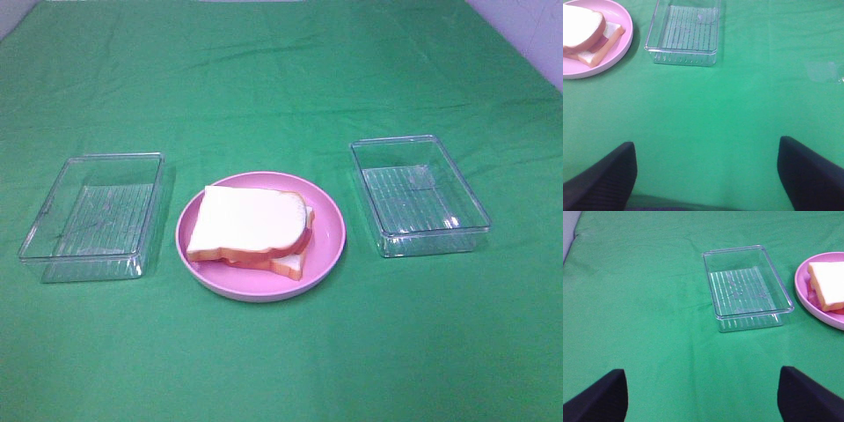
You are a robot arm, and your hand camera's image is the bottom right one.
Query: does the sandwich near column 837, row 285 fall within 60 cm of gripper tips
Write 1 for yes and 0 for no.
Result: 1
